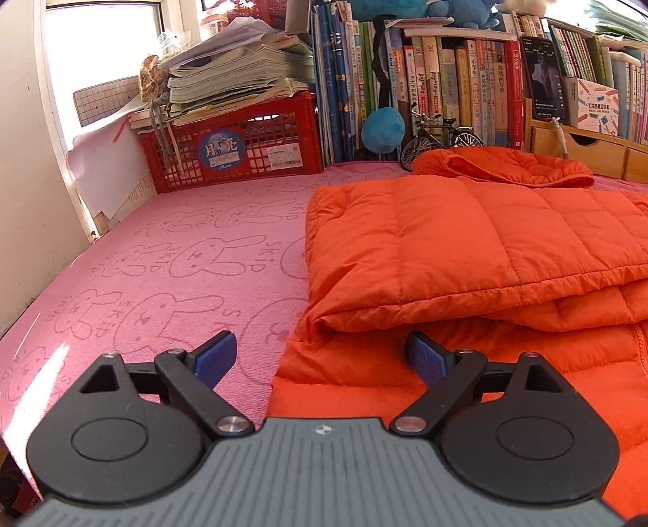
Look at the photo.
Operator: From the camera, how far is the pink cloth at pixel (162, 260)?
(a) 0.320 meters
(b) 0.180 meters
Robot: a
Operator: From where this photo was taken, how far away is the red crate at pixel (243, 150)?
(a) 0.503 meters
(b) 0.285 meters
Robot: a
Operator: Which object has the greater depth, the spot at (345, 425) or the jacket at pixel (466, 243)?
(a) the spot at (345, 425)
(b) the jacket at pixel (466, 243)
Robot: b
Operator: Camera-to-spot at (450, 45) range?
(a) 0.084 meters
(b) 0.820 meters
(c) 0.384 meters
(d) 0.180 meters
Robot: c
Operator: depth of the spot at (289, 67) relative to the spot at (553, 238), how much more
(a) 0.276 meters
(b) 0.165 meters
Robot: a
Operator: How far from the pink cloth at pixel (162, 260) is the jacket at pixel (466, 243)?
(a) 0.074 meters
(b) 0.152 meters
(c) 0.036 meters
(d) 0.315 meters
Robot: d
Operator: Could you estimate how far the spot at (574, 303) is from the camera?
(a) 0.399 meters
(b) 0.224 meters
(c) 0.712 meters
(d) 0.125 meters
Robot: d
